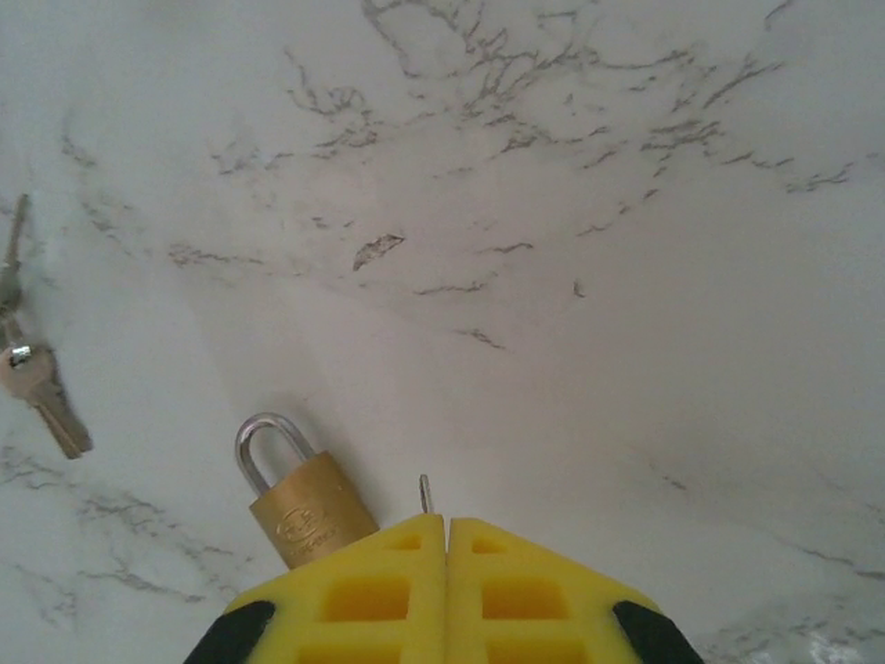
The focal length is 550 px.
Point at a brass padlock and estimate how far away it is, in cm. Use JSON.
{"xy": [307, 509], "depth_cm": 12.9}
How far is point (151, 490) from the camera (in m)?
0.158
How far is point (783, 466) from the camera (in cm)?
10.8
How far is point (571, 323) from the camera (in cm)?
11.9
